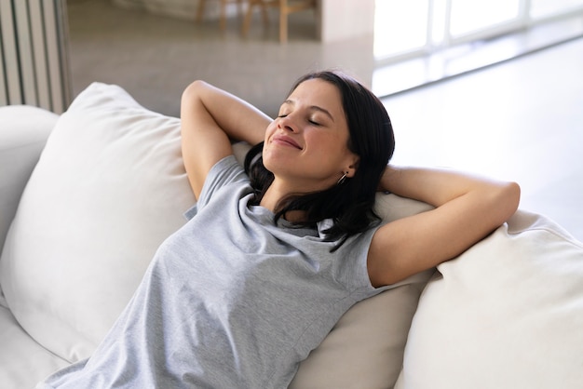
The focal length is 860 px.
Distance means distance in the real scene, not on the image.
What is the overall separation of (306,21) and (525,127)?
136cm

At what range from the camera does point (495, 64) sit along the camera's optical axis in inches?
220

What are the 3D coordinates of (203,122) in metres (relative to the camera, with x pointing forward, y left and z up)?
(1.82, 0.19, 0.15)

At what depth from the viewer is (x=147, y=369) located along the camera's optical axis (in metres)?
1.39

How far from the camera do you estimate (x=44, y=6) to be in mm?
3359

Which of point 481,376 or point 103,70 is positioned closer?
point 481,376

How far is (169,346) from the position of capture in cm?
142

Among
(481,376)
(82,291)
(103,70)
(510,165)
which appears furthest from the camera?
(103,70)

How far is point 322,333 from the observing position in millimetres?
1415

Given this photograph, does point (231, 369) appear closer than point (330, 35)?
Yes

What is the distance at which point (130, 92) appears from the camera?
4.61 meters

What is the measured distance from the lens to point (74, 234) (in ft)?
5.86

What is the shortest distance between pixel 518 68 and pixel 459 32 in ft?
2.15

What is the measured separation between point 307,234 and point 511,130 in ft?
10.3

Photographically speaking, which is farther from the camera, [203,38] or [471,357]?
[203,38]

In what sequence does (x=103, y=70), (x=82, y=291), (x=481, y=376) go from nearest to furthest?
(x=481, y=376) < (x=82, y=291) < (x=103, y=70)

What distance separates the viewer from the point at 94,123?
195cm

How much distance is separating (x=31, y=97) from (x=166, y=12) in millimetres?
1692

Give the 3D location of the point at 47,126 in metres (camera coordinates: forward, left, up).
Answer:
(2.15, 0.61, 0.17)

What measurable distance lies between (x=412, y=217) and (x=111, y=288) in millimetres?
648

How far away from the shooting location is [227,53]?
16.0ft

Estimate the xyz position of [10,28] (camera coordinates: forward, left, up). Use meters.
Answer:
(3.29, 1.08, 0.64)

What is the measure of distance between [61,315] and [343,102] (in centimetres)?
74
